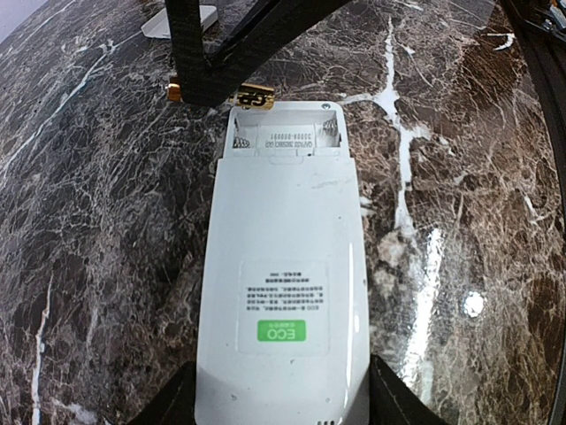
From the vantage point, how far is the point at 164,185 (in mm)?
137

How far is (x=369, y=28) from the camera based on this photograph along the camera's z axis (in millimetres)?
181

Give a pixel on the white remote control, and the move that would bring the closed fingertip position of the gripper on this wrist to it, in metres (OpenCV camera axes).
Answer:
[281, 292], offset (-0.001, -0.029, 0.001)

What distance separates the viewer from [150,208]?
13.2cm

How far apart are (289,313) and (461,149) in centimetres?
11.8

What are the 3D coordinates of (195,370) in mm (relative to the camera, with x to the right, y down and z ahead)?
(-25, 49, 85)

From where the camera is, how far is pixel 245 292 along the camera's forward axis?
0.094m

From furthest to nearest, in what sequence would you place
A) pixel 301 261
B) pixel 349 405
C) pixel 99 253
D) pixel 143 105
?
pixel 143 105 > pixel 99 253 > pixel 301 261 > pixel 349 405

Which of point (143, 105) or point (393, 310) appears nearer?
point (393, 310)

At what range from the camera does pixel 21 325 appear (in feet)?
0.364

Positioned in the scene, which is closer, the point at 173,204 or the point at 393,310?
the point at 393,310

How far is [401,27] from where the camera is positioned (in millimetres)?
181

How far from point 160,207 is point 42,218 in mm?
80

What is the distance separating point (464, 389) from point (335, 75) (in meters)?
0.167

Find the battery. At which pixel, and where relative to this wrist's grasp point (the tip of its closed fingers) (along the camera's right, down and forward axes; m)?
(252, 96), offset (-0.012, -0.102, 0.025)

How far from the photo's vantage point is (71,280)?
0.120 m

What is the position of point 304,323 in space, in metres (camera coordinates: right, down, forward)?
(0.009, 0.034, 0.089)

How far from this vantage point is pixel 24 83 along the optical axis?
0.212m

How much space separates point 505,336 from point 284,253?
9.9cm
